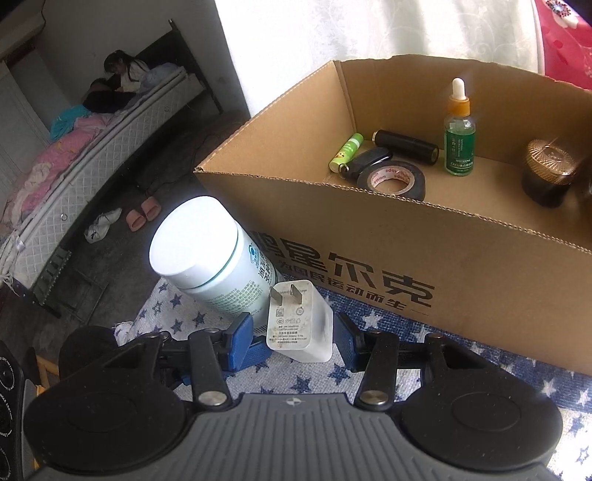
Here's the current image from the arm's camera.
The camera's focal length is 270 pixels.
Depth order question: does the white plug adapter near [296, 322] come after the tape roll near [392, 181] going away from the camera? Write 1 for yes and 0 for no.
0
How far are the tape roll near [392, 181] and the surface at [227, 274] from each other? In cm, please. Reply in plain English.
My estimate is 19.1cm.
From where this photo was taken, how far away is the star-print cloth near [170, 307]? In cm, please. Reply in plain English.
Roughly 24.9cm from the viewpoint.
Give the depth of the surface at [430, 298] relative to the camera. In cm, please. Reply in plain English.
Depth: 13.5cm.
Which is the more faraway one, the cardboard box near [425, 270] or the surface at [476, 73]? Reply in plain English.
the surface at [476, 73]
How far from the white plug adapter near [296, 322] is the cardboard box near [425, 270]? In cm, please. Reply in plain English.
Just about 6.6cm.
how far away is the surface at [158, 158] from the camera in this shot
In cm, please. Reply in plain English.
The surface at [158, 158] sits about 180.2cm away.
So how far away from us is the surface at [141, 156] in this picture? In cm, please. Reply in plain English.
Depth: 165.5cm.
